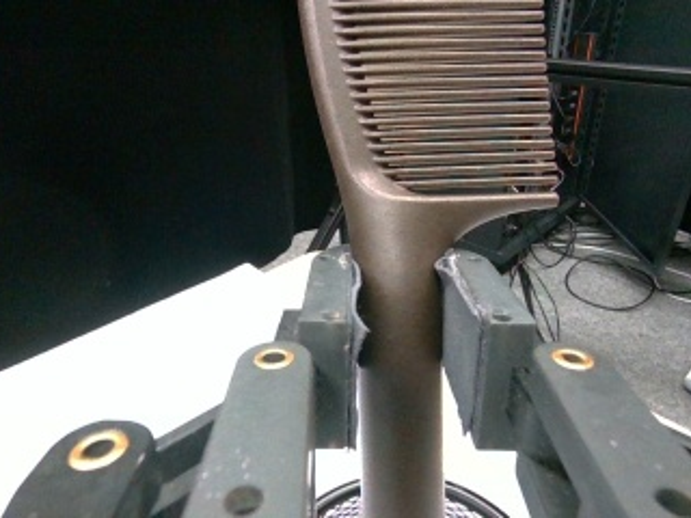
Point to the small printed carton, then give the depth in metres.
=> I don't see a small printed carton.
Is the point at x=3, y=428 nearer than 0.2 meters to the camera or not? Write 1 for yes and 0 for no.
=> 0
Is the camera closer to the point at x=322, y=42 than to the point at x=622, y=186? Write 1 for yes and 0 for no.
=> 1
